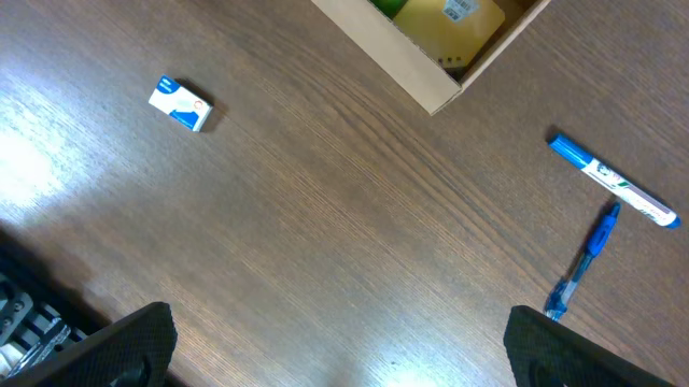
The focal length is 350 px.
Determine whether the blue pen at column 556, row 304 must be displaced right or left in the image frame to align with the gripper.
left
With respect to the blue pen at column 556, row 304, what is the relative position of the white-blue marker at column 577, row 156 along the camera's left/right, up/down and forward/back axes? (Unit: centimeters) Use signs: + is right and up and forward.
1.0, 14.2, -1.6
